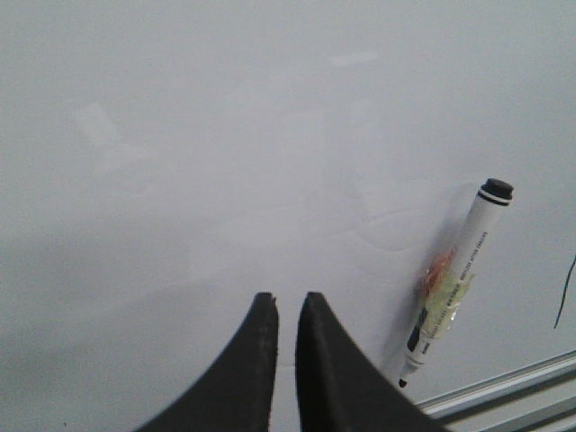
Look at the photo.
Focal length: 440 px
Could you estimate how far the marker at (454,288) is from the camera?
A) 11.8 cm
B) 24.9 cm
=> B
Could you estimate how far the surface at (322,405) is from the camera?
A) 2.7 cm
B) 4.3 cm
C) 6.8 cm
=> C
Could you estimate how far the surface at (265,408) is from the camera?
A) 12.4 cm
B) 6.7 cm
C) 3.6 cm
D) 23.2 cm
=> B
Could you estimate how far the surface at (462,207) is from the camera?
A) 23.6 cm
B) 68.6 cm
C) 40.2 cm
=> A
Could you estimate how far the surface at (93,34) is from the camera?
A) 15.5 cm
B) 25.8 cm
=> A
Could you estimate how far the surface at (176,245) is from the camera?
A) 19.9 cm
B) 31.8 cm
C) 50.8 cm
D) 81.1 cm
=> A
Check whether the distance from the camera to the surface at (46,149) is below 8.7 cm.
A) No
B) Yes
=> A
